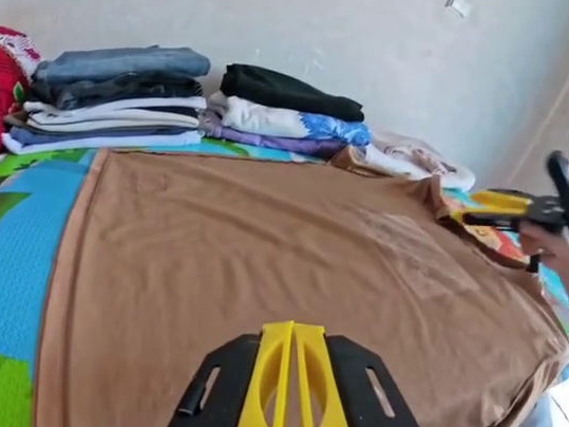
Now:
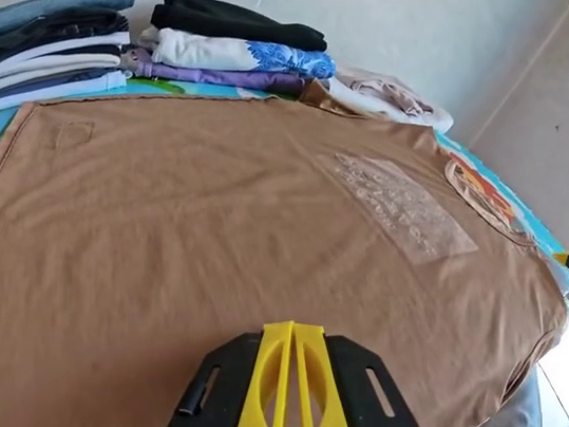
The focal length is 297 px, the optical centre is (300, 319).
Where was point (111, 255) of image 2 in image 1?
[198, 276]
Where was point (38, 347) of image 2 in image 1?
[145, 331]
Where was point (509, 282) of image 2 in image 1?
[507, 314]
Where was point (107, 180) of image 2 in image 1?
[188, 222]
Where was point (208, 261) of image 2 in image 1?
[269, 286]
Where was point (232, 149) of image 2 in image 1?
[281, 205]
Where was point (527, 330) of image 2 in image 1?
[523, 351]
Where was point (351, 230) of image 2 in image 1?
[372, 271]
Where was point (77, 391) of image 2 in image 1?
[176, 362]
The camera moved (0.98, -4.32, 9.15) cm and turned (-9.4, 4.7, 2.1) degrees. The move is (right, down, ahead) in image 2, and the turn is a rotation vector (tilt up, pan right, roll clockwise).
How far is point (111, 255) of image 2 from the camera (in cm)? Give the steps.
In image 1: (198, 276)
Lens distortion: too large to triangulate
Depth by eye ≈ 21.0 cm
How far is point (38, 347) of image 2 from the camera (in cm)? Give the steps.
In image 1: (145, 331)
Lens distortion: too large to triangulate
Depth by eye ≈ 15.5 cm
